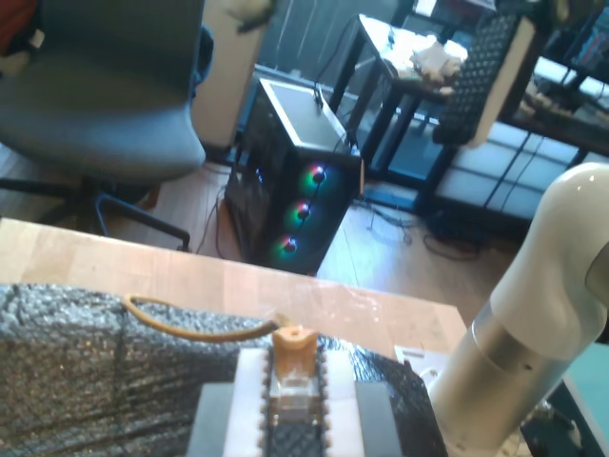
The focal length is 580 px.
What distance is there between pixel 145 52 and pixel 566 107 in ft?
4.679

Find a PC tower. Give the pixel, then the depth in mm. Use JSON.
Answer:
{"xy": [296, 171], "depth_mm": 1593}

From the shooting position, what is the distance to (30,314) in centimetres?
45.6

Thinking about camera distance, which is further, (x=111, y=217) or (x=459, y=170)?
(x=459, y=170)

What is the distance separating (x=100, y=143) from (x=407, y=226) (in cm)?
151.7

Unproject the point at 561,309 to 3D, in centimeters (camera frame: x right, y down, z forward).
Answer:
(21.8, 6.6, 49.9)

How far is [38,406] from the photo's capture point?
40.5cm

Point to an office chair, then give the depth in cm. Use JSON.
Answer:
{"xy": [106, 86], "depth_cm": 147.9}

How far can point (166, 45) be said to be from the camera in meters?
1.495

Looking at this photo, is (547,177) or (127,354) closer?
(127,354)

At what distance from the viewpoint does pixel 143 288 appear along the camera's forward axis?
64.5 cm

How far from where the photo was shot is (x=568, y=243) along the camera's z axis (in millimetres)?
479

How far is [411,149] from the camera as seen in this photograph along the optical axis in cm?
257.8

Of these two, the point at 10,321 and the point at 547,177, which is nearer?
the point at 10,321

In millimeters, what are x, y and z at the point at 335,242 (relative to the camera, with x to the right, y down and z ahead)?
(113, 36, 2198)

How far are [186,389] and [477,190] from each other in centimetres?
229.1

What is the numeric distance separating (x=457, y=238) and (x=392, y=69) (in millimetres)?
1098

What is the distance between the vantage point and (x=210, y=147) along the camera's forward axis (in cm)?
224.6

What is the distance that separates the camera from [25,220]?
1.685 m
